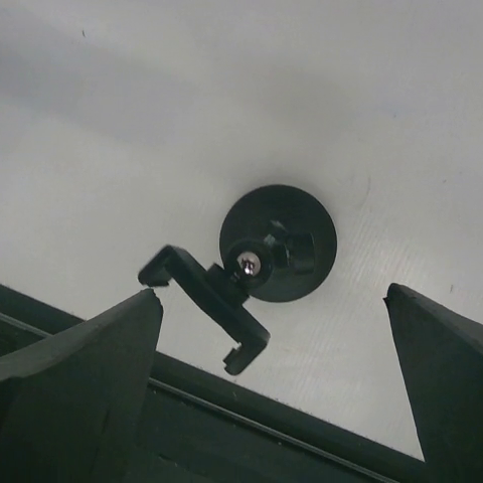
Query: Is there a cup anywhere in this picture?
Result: No, there isn't a cup in view.
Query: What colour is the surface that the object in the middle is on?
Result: The surface is a pale greyish white.
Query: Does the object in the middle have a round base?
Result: Yes, its base is a round disc.
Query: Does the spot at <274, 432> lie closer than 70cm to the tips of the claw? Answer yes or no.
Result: Yes.
